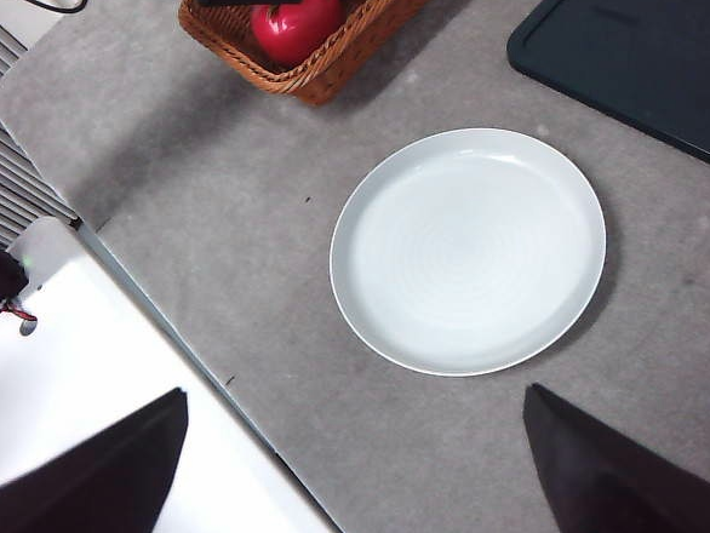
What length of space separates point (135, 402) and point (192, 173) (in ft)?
0.697

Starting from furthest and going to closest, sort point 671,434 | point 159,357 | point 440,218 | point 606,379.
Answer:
point 159,357, point 440,218, point 606,379, point 671,434

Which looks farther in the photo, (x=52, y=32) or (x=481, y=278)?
(x=52, y=32)

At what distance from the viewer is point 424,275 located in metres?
0.387

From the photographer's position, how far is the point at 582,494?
96mm

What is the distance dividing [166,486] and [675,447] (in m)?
0.289

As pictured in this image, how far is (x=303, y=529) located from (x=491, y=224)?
0.239m

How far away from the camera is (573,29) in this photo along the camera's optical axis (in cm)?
42.8

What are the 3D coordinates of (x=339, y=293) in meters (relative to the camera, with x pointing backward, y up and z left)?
(-0.391, -0.020, 0.011)

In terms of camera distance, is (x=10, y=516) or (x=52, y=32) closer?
(x=10, y=516)

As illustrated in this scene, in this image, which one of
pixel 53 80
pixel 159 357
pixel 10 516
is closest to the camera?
pixel 10 516

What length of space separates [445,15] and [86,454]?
0.485 meters

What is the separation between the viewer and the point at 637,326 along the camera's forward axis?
329 mm

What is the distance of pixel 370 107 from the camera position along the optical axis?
0.473 m

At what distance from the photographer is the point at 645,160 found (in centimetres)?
37.0

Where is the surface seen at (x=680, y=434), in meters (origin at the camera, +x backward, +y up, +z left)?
(-0.300, -0.092, -0.179)

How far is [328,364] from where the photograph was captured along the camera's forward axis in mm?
388

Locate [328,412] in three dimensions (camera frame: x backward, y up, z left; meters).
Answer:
(-0.374, -0.100, 0.018)

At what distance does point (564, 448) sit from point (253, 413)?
32.0cm

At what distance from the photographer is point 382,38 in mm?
485

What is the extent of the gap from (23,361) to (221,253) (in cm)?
20.5

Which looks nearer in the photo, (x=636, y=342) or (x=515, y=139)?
(x=636, y=342)

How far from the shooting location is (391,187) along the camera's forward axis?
424 millimetres
